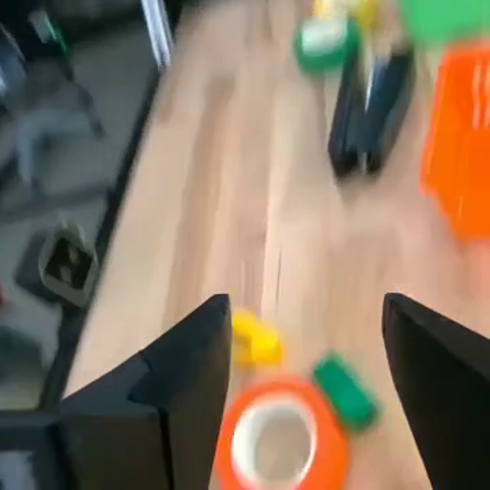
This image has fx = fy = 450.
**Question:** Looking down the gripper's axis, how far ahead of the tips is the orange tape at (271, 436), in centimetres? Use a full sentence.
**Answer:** Only counting the approach direction, the orange tape at (271, 436) is forward of the fingertip plane by 8.6 cm.

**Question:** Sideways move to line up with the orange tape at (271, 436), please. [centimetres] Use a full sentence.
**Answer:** The side-to-side move that centers the gripper on the orange tape at (271, 436) is 1.3 cm to the left.

